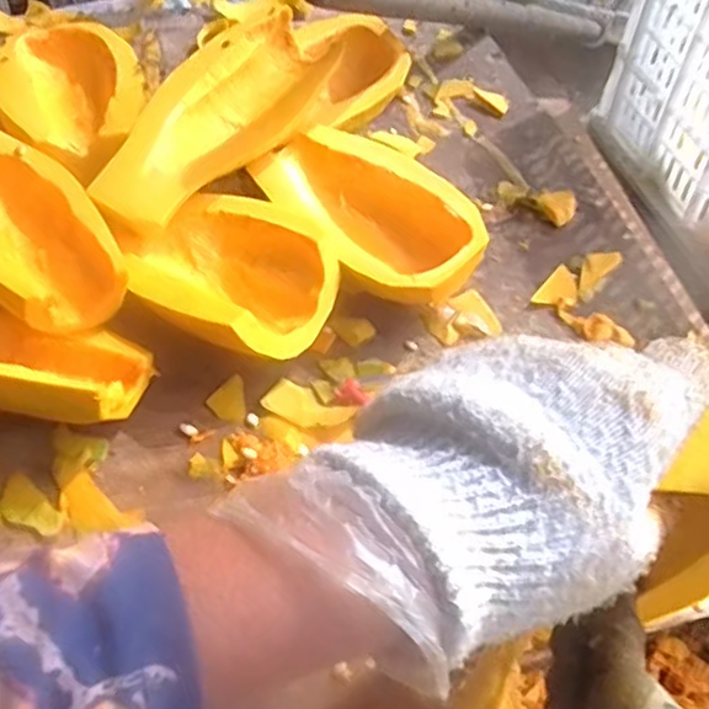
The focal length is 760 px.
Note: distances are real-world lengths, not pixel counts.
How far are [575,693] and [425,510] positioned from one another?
0.588 feet

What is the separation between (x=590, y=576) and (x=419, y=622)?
5.3 centimetres

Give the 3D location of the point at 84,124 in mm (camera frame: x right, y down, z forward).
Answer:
(-247, -210, 691)

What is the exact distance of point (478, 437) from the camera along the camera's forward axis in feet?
0.702

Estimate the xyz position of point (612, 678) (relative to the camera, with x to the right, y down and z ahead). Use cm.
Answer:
(10.8, 13.5, 31.5)

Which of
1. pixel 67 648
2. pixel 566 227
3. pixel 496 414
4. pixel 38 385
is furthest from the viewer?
pixel 566 227

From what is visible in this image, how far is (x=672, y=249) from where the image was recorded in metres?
0.794

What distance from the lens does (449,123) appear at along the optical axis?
29.82 inches

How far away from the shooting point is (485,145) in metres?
0.737

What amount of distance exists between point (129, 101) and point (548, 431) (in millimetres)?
549

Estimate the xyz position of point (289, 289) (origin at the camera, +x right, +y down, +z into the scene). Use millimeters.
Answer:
(-47, -47, 556)

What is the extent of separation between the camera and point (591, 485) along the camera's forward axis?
0.207m

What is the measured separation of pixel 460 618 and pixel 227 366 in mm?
366

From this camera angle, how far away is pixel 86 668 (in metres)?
0.177

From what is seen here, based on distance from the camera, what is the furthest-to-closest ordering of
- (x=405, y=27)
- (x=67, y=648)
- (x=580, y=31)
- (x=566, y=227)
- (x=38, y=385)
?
(x=580, y=31) → (x=405, y=27) → (x=566, y=227) → (x=38, y=385) → (x=67, y=648)

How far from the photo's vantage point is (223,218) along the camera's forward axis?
58.9 cm

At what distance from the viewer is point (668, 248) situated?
797mm

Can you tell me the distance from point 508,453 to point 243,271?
0.396 metres

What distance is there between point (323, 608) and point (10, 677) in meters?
0.074

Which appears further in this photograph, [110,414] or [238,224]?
[238,224]

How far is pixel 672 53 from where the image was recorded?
2.370 feet

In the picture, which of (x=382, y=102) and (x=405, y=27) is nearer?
(x=382, y=102)
